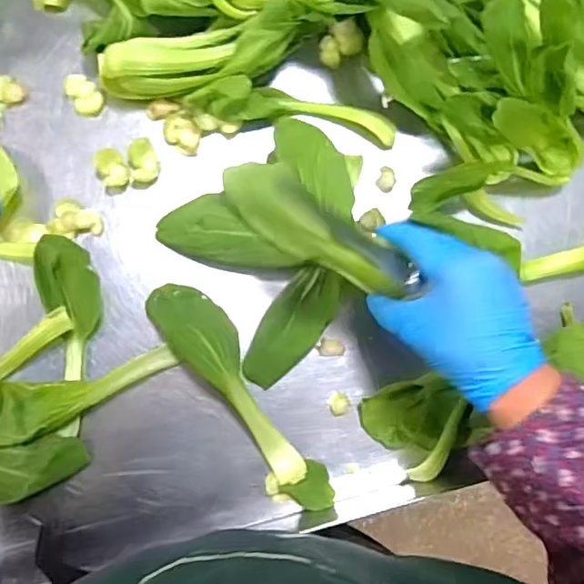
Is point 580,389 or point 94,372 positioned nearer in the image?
point 580,389

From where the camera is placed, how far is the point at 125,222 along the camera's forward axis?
0.451m

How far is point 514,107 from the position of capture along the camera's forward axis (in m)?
0.427

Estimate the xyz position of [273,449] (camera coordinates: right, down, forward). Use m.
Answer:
(-0.014, 0.119, 0.429)

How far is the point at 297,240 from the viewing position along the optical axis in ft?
1.392

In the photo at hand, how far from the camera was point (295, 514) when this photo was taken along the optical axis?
43.6cm

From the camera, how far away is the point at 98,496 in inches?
16.66

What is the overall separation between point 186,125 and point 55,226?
13.0 centimetres

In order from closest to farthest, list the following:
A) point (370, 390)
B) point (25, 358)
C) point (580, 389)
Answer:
point (580, 389) → point (25, 358) → point (370, 390)

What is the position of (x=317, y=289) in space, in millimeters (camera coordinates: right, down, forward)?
(20, -2, 448)

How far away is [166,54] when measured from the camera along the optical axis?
1.484 ft

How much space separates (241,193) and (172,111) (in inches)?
4.11

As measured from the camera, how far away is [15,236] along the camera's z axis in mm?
435

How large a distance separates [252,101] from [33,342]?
0.812ft

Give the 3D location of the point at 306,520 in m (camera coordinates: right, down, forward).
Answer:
(0.011, 0.174, 0.435)

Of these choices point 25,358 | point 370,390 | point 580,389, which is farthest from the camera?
point 370,390

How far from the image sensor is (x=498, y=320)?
14.21 inches

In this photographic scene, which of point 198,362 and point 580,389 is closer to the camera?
point 580,389

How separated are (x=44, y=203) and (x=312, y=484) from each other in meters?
0.300

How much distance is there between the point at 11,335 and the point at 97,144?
0.165 m

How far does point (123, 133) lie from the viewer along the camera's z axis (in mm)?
465

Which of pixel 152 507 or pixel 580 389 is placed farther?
pixel 152 507

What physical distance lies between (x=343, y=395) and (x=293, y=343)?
59mm
